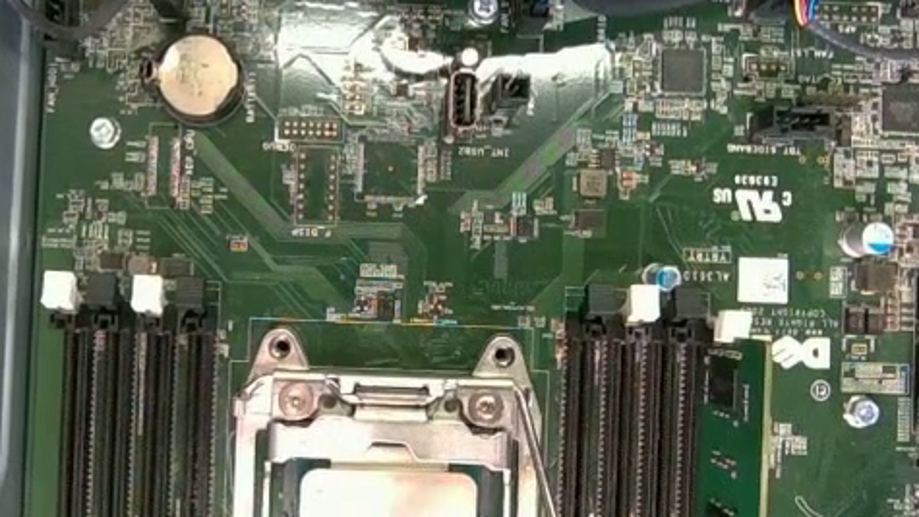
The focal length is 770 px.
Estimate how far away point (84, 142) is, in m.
0.194
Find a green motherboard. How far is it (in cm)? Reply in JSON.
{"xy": [438, 186], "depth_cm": 19.6}
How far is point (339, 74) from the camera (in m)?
0.195
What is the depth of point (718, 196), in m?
0.196
